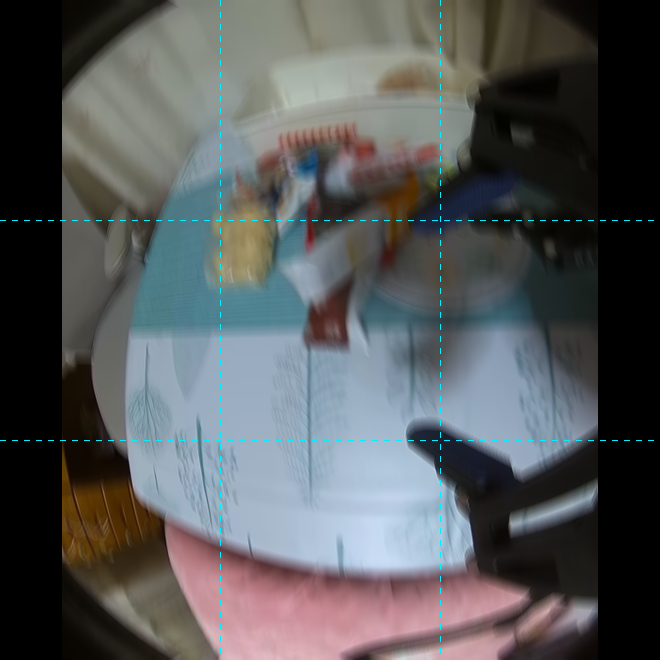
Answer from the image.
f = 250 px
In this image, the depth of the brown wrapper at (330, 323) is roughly 18.8cm.
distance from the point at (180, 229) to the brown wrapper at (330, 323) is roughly 25.8cm
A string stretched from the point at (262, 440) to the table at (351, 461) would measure 7.6cm.
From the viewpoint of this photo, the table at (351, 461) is 17.7cm away.
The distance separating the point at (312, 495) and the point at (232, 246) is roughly 22.4cm.
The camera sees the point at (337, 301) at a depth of 19.0cm.
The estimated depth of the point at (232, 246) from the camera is 20.4cm.
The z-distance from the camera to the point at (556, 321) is 16.9cm.
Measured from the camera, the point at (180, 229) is 27.0cm away.
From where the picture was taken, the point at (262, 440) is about 19.2cm away.
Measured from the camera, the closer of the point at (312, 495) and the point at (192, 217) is the point at (312, 495).
